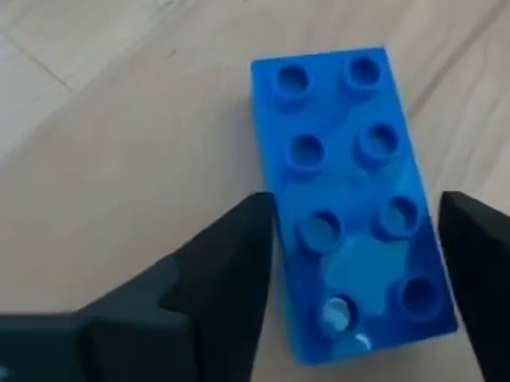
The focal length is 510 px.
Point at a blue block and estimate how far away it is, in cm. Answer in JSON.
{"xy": [369, 292], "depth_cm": 9.6}
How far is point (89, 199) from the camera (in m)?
0.12
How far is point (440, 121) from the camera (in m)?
0.13
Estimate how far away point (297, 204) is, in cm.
10.1
